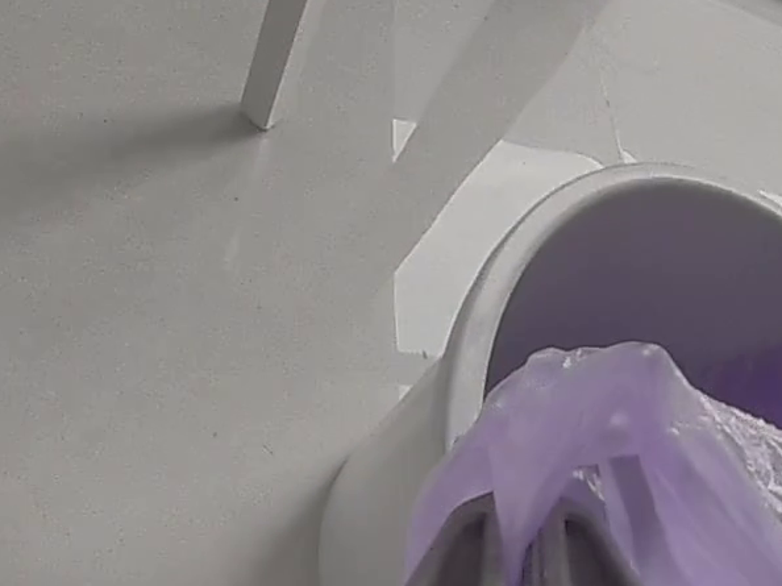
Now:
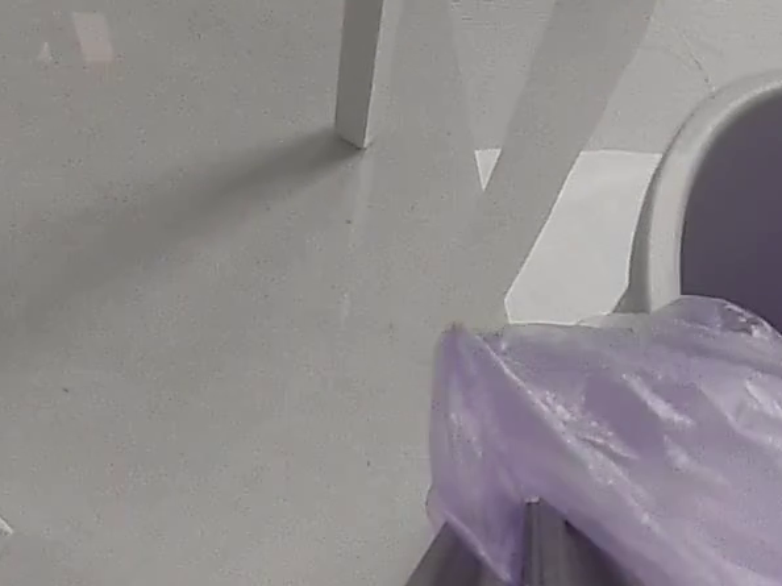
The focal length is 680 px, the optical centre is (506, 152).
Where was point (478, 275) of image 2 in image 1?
[354, 266]
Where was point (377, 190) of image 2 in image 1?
[271, 172]
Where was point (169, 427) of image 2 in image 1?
[35, 369]
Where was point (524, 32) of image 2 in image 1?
[447, 38]
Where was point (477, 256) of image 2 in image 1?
[356, 251]
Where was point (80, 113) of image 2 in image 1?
out of view
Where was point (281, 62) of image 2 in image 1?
[204, 26]
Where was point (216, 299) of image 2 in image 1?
[99, 252]
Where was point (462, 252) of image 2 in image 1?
[343, 245]
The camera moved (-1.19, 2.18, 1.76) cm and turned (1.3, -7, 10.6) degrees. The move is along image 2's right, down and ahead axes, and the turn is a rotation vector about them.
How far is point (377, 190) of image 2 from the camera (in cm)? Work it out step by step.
In image 1: (271, 172)
Lens distortion: small
With the camera's turn undone = (271, 172) rotated by (-1.3, 7, -10.6) degrees = (369, 221)
Disparity in y = 221 - 190 = 31 px
Pixels from centre = 221 - 152 = 69 px
Depth = (focal length × move down - pixels from centre × move ahead) / disparity = (680 × 2.18 - 69 × 1.76) / 31 = (1482.4 - 121.44) / 31 = 1360.96 / 31 = 43.9 cm
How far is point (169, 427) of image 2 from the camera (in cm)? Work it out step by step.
In image 1: (35, 369)
Lens distortion: too large to triangulate
Depth by eye ≈ 31.3 cm
